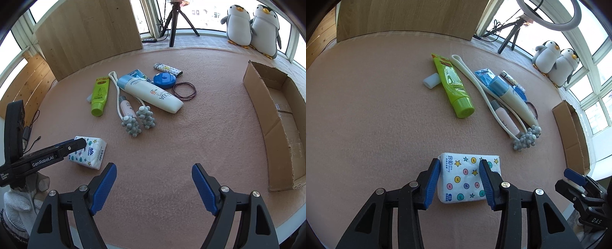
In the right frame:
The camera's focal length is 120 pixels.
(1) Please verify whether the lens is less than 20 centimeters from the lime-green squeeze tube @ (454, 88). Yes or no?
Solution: yes
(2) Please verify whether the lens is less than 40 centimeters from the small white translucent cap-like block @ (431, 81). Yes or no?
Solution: yes
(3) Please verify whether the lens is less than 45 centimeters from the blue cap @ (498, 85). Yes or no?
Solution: yes
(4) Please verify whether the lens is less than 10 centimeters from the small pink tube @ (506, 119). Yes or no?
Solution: no
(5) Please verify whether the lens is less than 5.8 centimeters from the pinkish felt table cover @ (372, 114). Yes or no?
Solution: no
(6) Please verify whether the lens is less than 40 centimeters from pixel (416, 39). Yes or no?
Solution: yes
